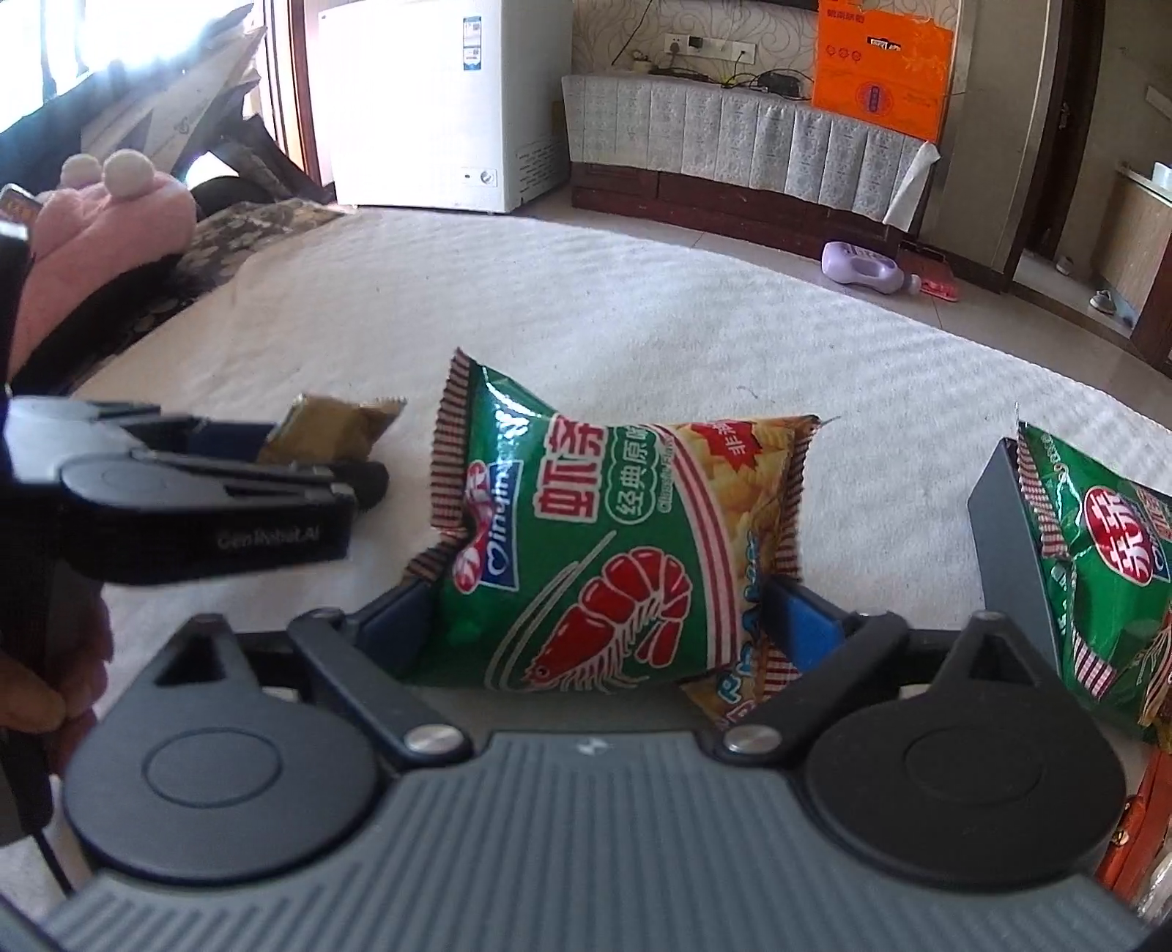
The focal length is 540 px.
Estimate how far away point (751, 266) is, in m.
0.398
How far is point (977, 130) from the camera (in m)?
1.313
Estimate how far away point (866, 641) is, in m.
0.078
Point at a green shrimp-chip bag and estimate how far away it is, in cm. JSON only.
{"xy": [612, 553], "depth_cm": 11.5}
